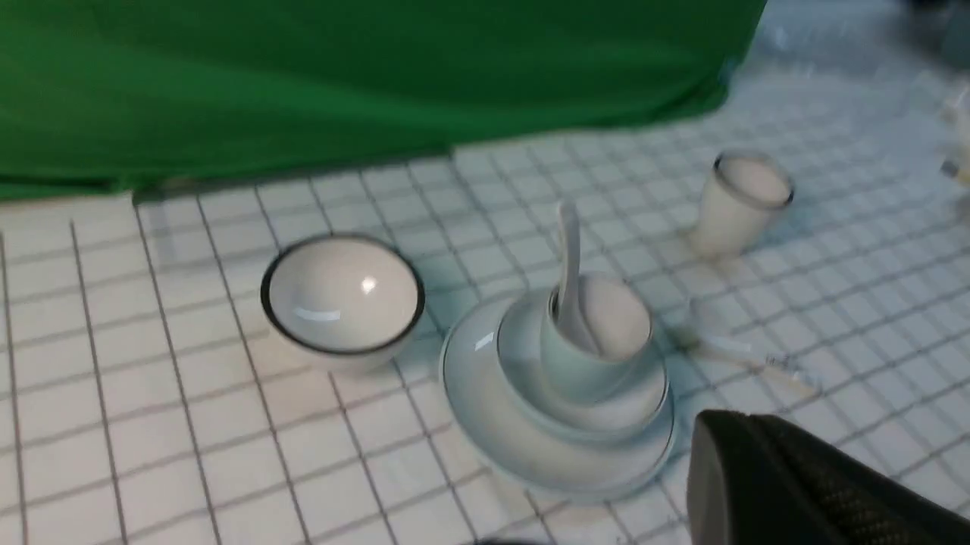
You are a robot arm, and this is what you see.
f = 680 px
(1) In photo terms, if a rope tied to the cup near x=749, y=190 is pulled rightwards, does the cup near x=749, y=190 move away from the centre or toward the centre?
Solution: away from the centre
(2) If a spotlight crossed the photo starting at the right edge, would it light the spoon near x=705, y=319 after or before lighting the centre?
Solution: before
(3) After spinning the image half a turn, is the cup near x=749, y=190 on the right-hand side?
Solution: no
